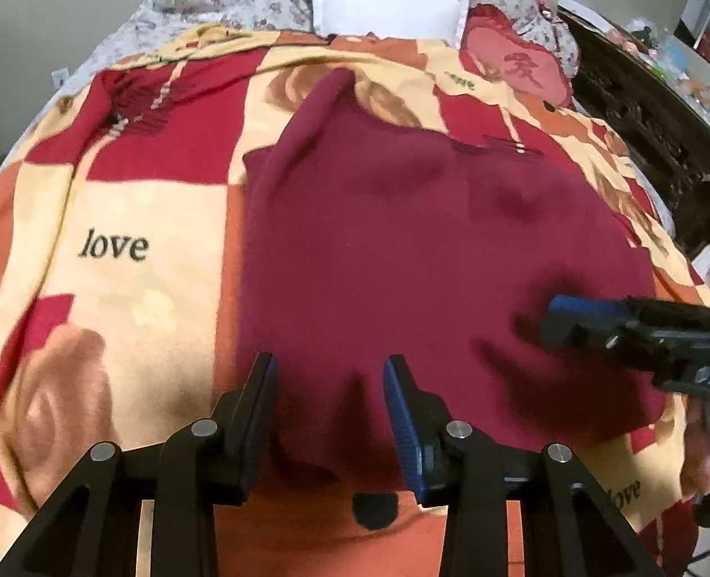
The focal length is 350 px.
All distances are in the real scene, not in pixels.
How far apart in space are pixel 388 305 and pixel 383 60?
356 mm

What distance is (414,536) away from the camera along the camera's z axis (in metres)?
0.161

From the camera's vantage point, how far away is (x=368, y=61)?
1.196ft

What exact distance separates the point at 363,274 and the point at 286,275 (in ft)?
0.152

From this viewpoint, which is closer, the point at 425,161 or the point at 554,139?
the point at 425,161

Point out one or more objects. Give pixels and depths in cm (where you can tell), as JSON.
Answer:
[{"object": "dark wooden cabinet", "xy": [637, 101]}, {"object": "dark red garment", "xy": [406, 253], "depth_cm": 22.1}, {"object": "red cushion", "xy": [519, 67], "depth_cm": 72.1}, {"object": "white pillow", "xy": [384, 5], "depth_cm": 60.1}, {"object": "patterned blanket", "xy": [120, 230], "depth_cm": 19.4}]

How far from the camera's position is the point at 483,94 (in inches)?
18.65

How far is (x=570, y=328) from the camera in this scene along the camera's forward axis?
0.146 metres

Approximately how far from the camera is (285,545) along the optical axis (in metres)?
0.143

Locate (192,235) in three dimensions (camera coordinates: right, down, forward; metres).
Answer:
(-0.106, -0.035, 0.209)

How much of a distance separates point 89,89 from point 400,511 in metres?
0.498

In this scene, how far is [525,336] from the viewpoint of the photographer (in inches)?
8.79

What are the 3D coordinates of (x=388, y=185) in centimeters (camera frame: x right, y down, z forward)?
(2.4, -7.2, 23.5)

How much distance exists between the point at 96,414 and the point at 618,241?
1.448ft

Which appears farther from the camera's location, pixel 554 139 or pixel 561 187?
pixel 554 139

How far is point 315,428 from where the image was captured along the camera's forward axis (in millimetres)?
152

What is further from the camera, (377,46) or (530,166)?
(377,46)

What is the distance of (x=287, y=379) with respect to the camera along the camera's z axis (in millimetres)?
158
